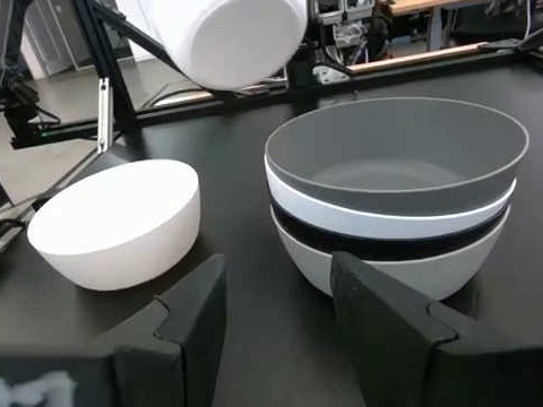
Right now, the white bowl at pixel (147, 204) is 31 cm from the gripper tips.
From the end effector fingertips to the grey bowl at pixel (391, 156) it is 23 cm.
